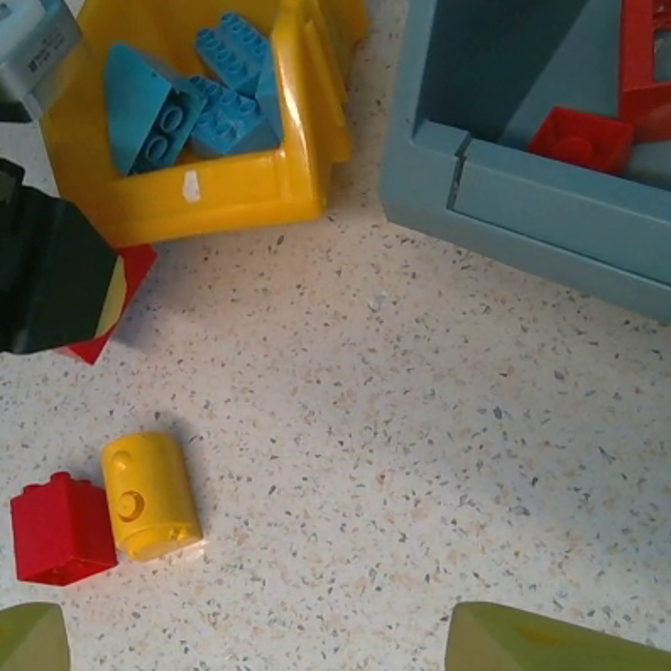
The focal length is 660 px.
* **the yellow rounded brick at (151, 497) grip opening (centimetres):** 3.6
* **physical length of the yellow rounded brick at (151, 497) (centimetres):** 5.3
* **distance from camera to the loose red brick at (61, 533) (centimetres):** 28.4
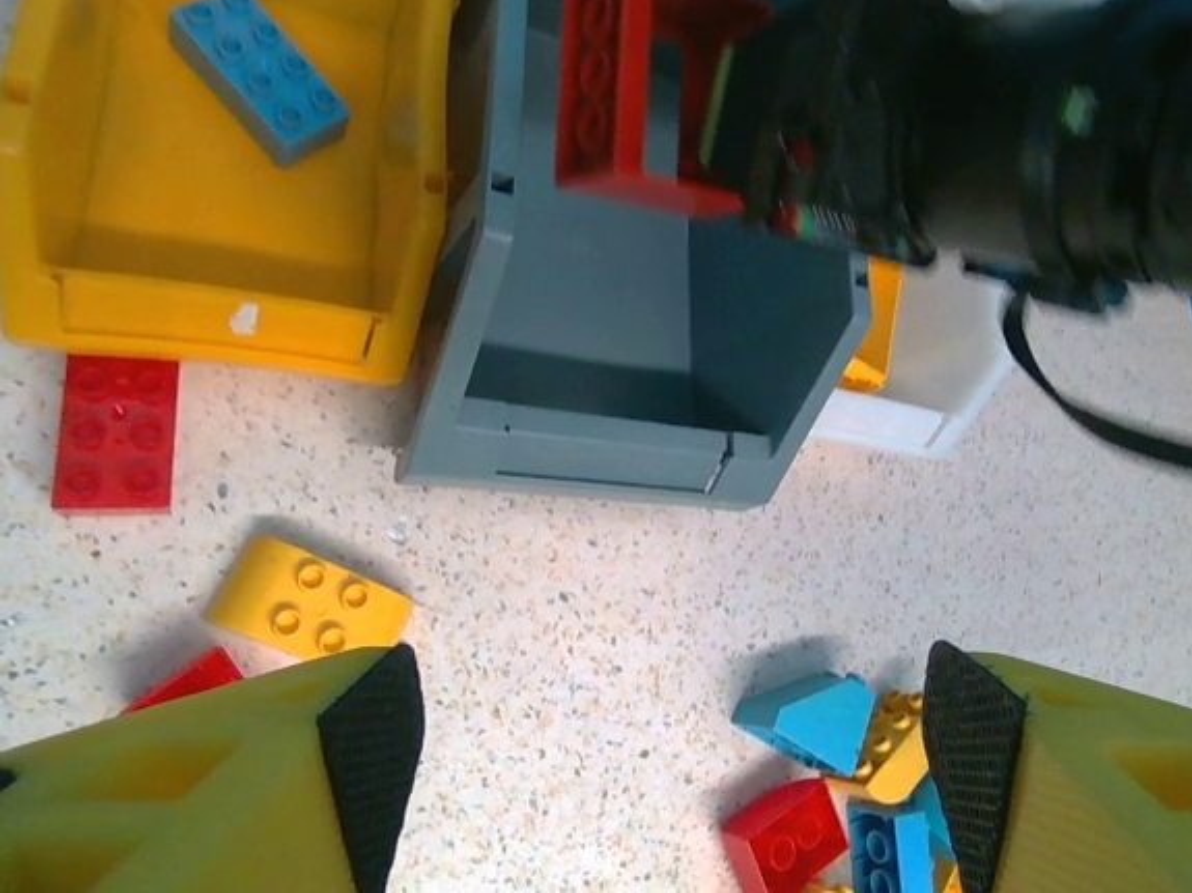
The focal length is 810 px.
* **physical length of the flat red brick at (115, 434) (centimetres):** 5.0
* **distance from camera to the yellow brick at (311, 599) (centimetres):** 27.3
